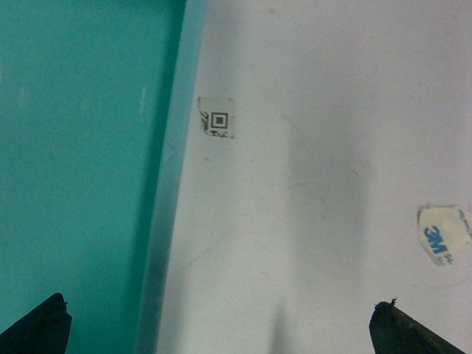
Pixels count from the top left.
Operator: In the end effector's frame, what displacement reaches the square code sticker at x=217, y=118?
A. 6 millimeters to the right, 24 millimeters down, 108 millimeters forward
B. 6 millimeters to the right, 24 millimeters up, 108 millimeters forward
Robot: B. 6 millimeters to the right, 24 millimeters up, 108 millimeters forward
